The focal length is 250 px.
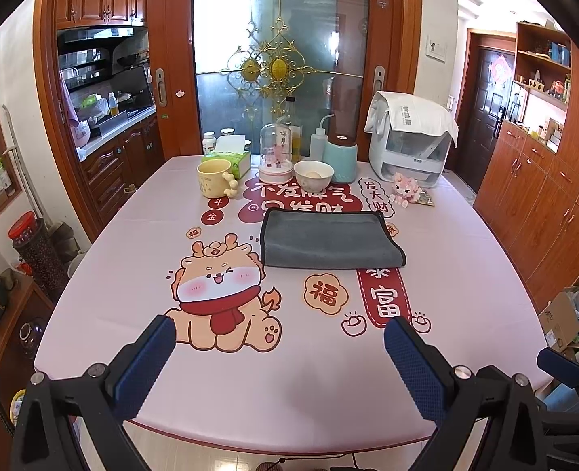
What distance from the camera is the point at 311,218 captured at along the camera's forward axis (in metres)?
0.586

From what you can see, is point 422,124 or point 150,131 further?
point 150,131

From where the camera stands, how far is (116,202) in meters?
1.425

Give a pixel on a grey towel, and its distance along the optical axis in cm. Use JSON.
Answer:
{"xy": [329, 240], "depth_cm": 52.7}

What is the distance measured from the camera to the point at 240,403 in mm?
280

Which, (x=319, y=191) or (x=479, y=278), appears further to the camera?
(x=319, y=191)

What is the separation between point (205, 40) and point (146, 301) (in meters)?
0.849

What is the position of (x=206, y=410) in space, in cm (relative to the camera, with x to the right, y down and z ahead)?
(-11.2, 23.9, 26.6)

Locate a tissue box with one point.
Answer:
(234, 161)

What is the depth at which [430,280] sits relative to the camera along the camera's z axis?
462 millimetres

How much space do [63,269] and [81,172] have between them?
65.6cm

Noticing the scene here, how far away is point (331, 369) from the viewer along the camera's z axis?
32.6 cm

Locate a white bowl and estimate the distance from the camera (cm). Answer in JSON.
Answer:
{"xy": [313, 175], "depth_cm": 69.0}

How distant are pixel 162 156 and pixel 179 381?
2.200 meters

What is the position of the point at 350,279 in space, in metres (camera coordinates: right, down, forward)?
(0.118, 0.083, 0.462)

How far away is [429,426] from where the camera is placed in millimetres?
243

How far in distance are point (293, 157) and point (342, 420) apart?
0.761 meters

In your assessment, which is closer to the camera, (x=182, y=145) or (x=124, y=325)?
(x=124, y=325)

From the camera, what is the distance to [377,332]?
1.229 ft

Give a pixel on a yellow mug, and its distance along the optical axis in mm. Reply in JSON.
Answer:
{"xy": [214, 179], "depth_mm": 606}

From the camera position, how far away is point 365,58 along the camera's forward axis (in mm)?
674

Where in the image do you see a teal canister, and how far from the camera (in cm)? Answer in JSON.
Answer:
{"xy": [342, 161], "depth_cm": 69.4}

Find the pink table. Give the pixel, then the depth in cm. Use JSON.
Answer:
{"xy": [461, 264], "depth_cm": 50.1}
